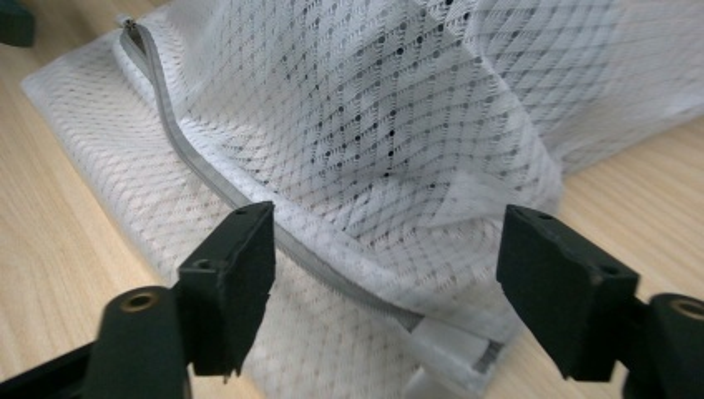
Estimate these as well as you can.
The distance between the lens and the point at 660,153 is 18.3 cm.
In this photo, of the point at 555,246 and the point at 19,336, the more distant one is the point at 19,336.
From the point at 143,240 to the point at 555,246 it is 16.4 cm.
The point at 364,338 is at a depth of 14.1 cm.
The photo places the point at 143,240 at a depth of 16.4 cm.
